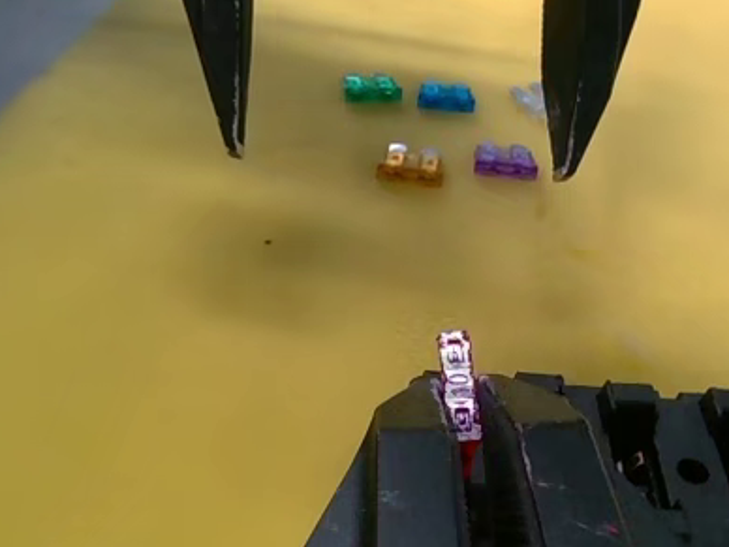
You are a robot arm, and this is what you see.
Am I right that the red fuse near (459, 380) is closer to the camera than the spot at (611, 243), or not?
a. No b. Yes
b
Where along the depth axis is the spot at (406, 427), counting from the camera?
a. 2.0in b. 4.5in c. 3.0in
c
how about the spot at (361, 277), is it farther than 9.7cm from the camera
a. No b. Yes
b
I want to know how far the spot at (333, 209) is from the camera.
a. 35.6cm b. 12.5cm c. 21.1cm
c
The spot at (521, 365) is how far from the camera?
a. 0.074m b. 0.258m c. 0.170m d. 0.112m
c
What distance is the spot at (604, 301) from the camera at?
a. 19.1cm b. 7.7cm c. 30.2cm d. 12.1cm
a
